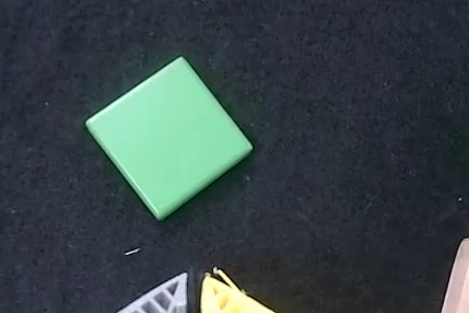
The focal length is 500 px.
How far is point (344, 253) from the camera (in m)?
0.153
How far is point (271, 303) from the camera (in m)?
0.148
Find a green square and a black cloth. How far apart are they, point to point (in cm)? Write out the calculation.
Green square: at (168, 138), depth ≈ 14.4 cm
Black cloth: at (15, 45), depth ≈ 14.9 cm
Offset in the image plane ≈ 5.4 cm
Depth offset = 14.9 − 14.4 = 0.5 cm
Straight-line distance = √(offset in the image plane² + depth offset²) = √(5.4² + 0.5²) = 5.4 cm
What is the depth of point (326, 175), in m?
0.155
